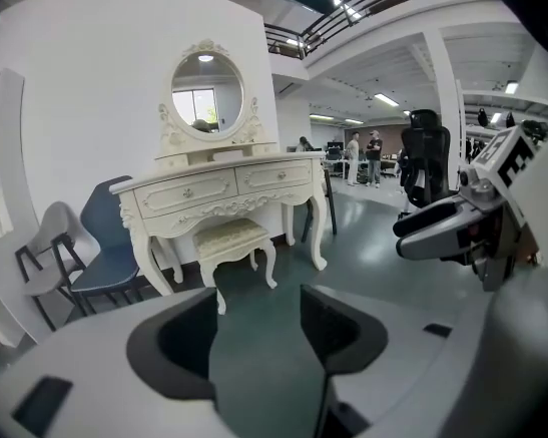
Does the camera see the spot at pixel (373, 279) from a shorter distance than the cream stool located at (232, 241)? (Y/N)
N.
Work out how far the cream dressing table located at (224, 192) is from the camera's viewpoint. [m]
0.573
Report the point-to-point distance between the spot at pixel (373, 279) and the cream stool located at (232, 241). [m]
0.880
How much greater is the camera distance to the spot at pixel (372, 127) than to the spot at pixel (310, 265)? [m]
3.656
